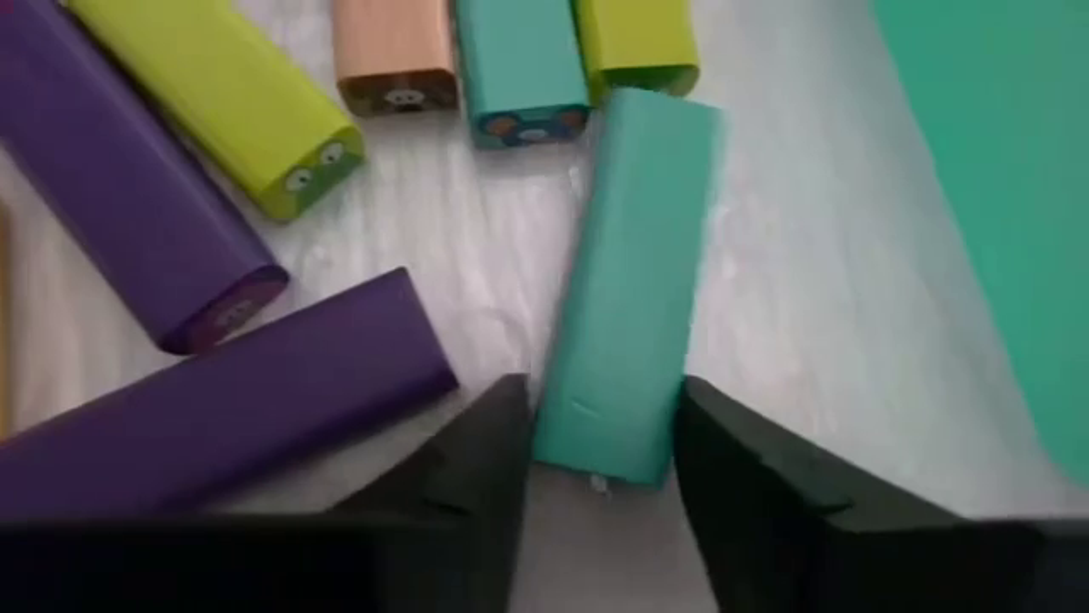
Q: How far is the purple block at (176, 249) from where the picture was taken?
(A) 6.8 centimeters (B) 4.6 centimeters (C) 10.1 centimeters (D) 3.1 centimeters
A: C
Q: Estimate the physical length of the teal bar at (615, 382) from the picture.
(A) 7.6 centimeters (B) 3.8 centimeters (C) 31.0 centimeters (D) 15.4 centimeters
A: A
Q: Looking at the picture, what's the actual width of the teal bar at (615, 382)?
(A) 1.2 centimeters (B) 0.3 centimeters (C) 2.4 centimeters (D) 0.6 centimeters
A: C
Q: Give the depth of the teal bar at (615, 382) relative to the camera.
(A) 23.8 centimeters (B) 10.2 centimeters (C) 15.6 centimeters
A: B
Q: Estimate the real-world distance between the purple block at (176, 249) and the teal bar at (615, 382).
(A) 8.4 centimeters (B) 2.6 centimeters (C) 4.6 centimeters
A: A
